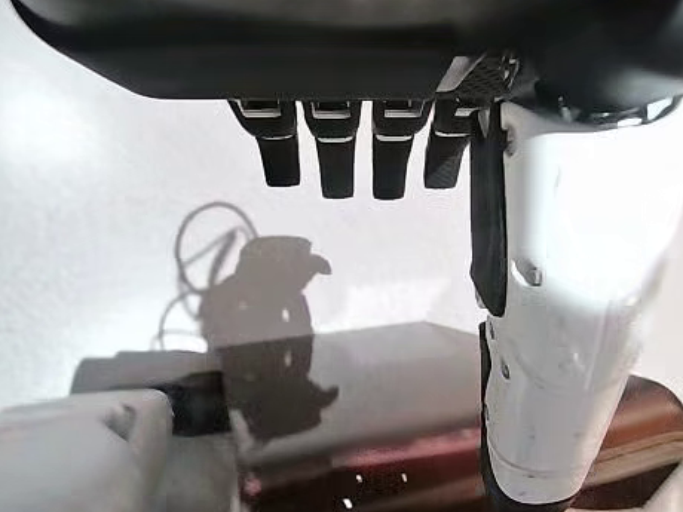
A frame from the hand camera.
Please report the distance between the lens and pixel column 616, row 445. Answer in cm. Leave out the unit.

26.2

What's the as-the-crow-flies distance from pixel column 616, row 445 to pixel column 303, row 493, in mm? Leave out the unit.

172

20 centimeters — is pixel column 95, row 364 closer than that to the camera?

no

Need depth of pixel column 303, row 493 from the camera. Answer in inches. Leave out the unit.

8.5

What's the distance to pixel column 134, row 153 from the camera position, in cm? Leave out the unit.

56.7

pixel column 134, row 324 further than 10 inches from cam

yes

